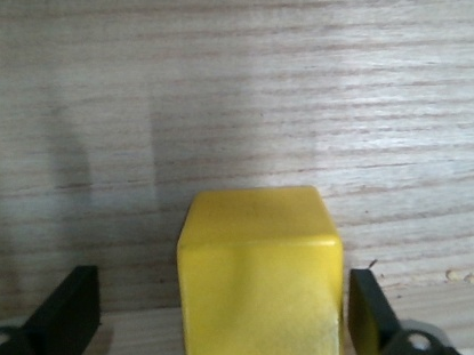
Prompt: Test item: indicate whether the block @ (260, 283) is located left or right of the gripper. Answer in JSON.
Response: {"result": "right"}

